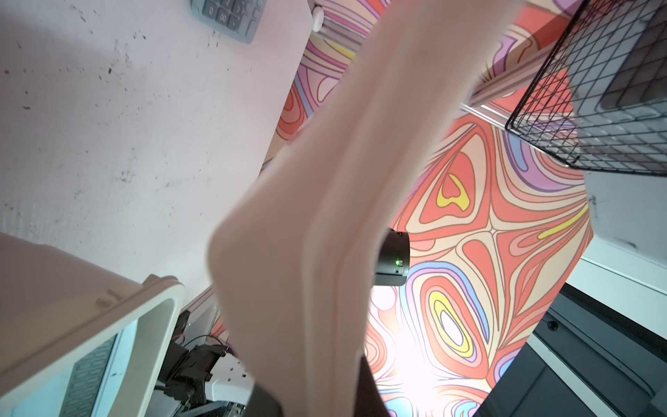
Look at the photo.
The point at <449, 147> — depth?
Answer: The point at <449, 147> sits about 65.5 centimeters away.
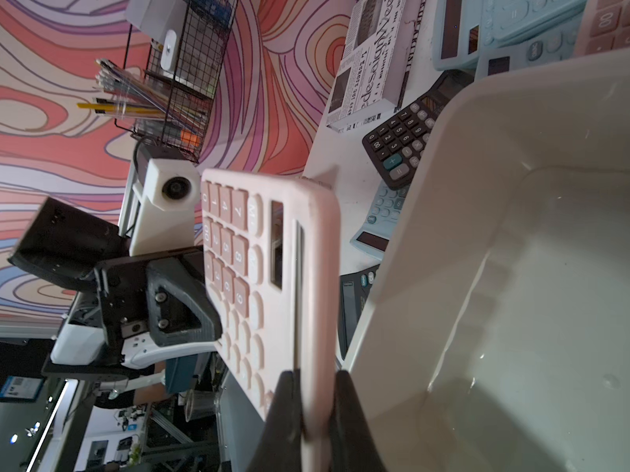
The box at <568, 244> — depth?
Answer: The box at <568, 244> sits about 21.1 centimeters away.
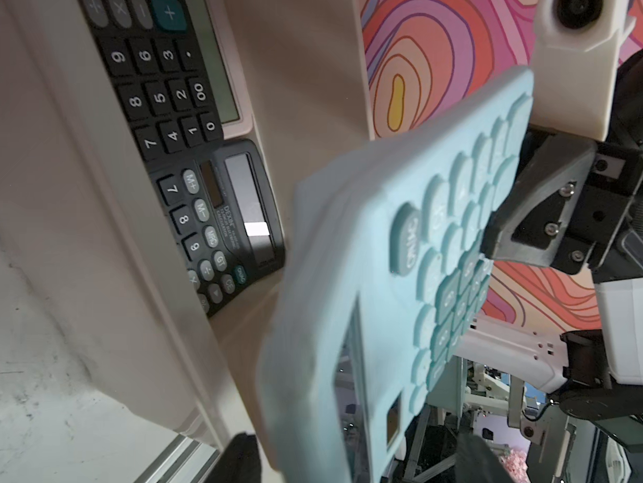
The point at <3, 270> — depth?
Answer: The point at <3, 270> sits about 21.5 centimeters away.
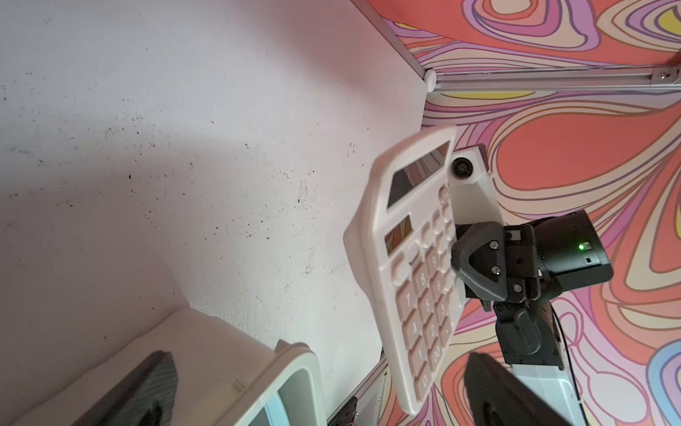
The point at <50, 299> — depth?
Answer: The point at <50, 299> sits about 18.3 centimeters away.
